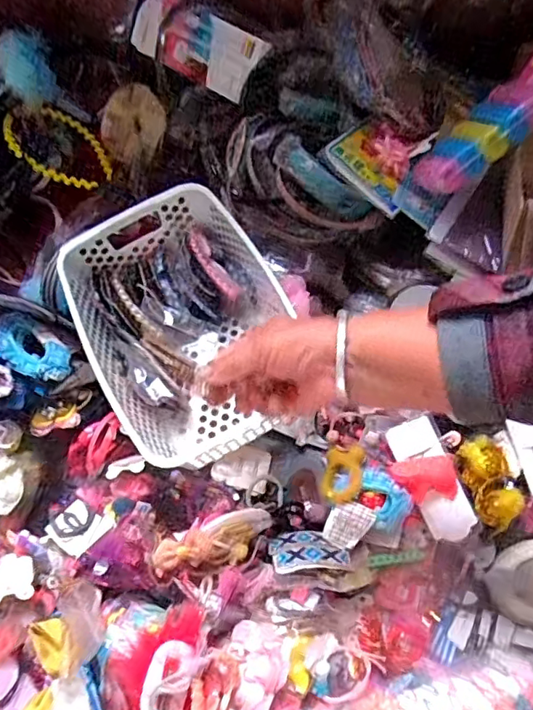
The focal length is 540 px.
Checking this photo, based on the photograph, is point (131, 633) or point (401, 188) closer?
point (131, 633)

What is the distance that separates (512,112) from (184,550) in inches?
20.96

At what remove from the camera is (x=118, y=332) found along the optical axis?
61.6 centimetres

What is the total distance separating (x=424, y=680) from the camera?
45.1 centimetres

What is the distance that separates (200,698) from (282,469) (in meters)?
0.262

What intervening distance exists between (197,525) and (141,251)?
0.342m

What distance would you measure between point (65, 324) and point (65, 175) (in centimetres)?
21.0

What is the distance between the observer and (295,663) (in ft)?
1.533

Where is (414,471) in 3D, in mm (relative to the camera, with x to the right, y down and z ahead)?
(153, 121, 545)

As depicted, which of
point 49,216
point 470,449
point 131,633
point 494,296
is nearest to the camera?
point 494,296

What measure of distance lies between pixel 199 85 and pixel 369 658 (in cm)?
75.1

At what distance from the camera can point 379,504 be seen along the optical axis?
1.826ft

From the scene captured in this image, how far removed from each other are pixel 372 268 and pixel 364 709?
47.4 centimetres

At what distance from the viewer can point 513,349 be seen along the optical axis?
33.1cm

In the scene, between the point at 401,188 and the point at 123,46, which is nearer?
the point at 401,188

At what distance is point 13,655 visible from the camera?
18.71 inches

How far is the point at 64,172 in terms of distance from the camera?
740 mm

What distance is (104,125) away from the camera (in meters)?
0.787

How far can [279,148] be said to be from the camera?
0.590m

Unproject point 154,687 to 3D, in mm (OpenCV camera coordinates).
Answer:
(-89, 264, 413)

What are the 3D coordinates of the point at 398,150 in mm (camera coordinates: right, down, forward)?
(149, -226, 624)

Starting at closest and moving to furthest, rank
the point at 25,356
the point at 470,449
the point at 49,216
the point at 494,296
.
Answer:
the point at 494,296, the point at 470,449, the point at 25,356, the point at 49,216

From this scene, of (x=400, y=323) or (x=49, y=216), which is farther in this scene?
(x=49, y=216)
